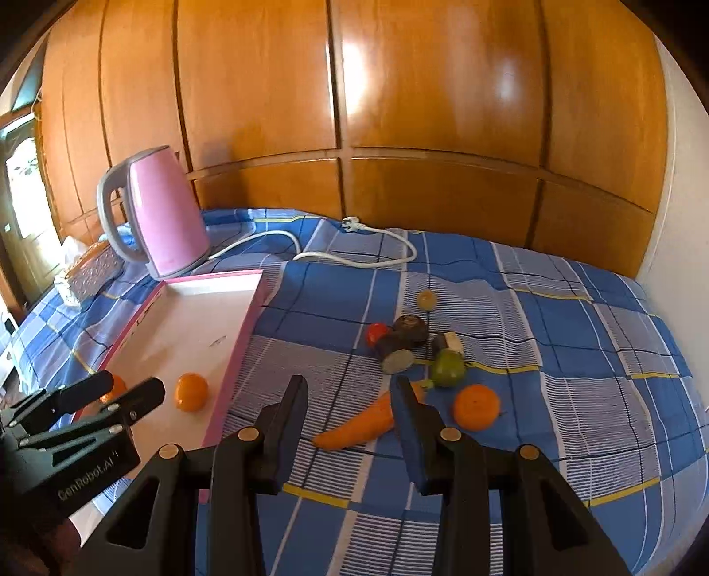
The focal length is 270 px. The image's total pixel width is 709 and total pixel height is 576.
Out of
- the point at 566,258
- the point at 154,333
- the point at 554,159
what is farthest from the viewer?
the point at 566,258

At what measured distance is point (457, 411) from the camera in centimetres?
20.2

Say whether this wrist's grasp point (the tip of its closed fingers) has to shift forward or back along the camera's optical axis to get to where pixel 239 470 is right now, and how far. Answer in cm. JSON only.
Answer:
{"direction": "back", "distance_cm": 7.0}

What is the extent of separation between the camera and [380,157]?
1.451 feet

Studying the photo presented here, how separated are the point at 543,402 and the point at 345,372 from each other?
20.6 centimetres

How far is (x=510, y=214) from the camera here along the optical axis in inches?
17.36

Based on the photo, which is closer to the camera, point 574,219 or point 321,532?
point 321,532

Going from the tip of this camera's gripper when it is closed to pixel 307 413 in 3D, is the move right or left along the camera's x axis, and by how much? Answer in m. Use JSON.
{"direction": "left", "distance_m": 0.037}

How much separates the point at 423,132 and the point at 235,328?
434 mm

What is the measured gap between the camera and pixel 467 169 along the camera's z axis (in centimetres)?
41.5

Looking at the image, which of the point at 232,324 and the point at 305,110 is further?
the point at 305,110

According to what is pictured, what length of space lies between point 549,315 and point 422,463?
0.350 metres

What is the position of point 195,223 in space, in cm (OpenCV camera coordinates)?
(-28.2, -15.9, 42.8)

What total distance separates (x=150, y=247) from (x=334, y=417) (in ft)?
1.382

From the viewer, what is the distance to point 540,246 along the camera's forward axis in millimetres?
456

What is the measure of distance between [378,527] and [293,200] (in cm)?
55.7

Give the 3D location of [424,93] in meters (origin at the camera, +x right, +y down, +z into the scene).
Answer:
(0.128, -0.368, 0.343)

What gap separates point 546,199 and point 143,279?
822 millimetres

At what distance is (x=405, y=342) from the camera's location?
253 millimetres

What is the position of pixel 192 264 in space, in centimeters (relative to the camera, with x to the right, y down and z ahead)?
(-28.6, -8.2, 43.6)

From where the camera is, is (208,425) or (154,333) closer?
(208,425)

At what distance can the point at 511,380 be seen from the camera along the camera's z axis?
0.776 feet

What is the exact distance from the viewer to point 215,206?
0.572 meters

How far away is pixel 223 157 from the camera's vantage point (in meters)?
0.491

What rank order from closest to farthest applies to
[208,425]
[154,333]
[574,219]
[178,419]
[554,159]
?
[208,425]
[178,419]
[154,333]
[554,159]
[574,219]

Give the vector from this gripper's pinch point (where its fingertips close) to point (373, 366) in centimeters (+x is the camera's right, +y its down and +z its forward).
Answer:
(2.4, 2.1, 14.1)

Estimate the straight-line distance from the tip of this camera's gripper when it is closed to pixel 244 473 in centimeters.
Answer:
7.6
